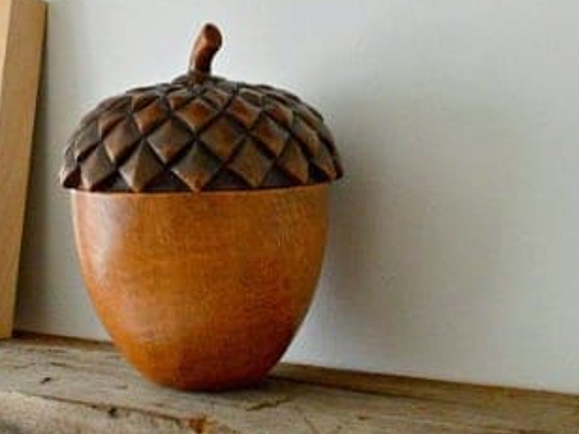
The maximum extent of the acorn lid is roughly 6.4 inches.
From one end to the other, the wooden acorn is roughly 9.0 inches.
